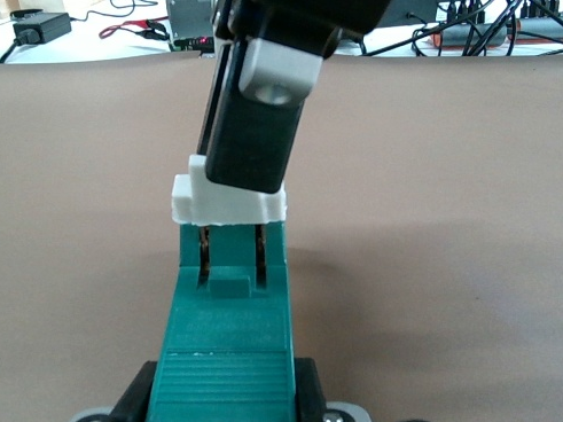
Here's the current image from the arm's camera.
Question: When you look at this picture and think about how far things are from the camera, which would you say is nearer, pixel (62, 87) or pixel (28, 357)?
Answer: pixel (28, 357)

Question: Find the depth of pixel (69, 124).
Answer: around 37.6 centimetres

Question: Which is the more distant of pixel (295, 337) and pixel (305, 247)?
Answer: pixel (305, 247)

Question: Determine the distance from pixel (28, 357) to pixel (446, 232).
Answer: around 21.4 centimetres

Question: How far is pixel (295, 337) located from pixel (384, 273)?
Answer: around 6.1 centimetres

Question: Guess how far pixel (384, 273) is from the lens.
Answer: around 22.0 centimetres

